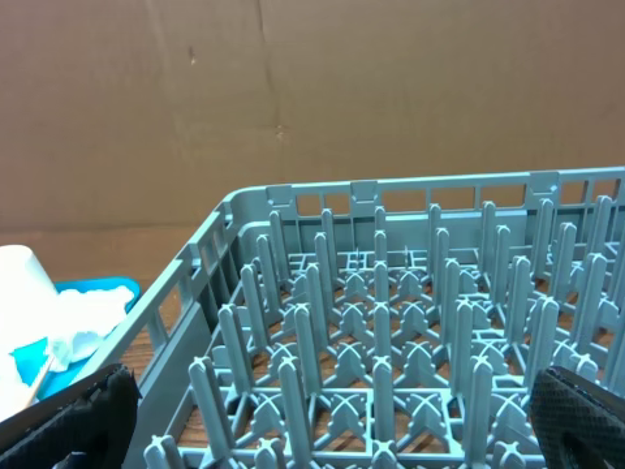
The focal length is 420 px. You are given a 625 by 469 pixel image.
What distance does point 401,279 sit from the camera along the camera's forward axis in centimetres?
41.6

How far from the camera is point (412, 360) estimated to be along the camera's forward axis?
0.32 m

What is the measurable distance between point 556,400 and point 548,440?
0.01m

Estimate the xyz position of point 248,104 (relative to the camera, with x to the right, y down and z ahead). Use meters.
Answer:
(-0.087, -0.177, 0.580)

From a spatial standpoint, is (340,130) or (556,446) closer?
(556,446)

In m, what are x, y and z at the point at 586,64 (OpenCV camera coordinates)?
(0.335, -0.208, 0.495)

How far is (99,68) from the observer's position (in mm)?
588

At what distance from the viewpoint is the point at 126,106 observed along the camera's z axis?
60.6 centimetres

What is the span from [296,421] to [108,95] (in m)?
0.55

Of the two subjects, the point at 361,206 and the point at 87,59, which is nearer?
the point at 361,206

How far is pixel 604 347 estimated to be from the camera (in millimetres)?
335

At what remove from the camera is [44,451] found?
69mm

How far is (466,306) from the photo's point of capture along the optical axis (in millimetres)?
258

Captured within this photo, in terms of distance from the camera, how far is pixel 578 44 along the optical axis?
1.598 ft

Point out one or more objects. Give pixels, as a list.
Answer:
- rack (443, 340)

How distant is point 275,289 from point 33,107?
490mm

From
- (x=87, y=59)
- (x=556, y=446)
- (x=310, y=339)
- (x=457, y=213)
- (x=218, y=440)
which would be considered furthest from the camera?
(x=87, y=59)

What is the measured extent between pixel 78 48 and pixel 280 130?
29.2 centimetres
